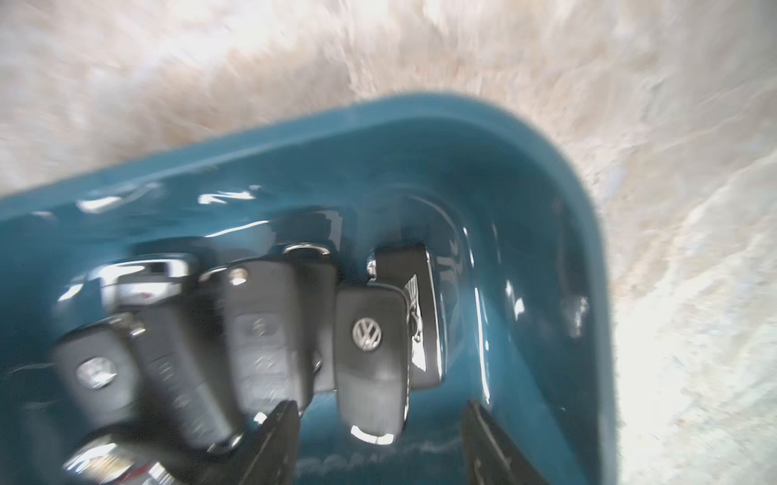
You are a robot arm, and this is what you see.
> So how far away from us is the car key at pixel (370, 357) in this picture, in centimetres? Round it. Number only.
12
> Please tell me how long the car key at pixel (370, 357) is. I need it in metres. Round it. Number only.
0.07
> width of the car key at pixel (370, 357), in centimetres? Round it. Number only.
3
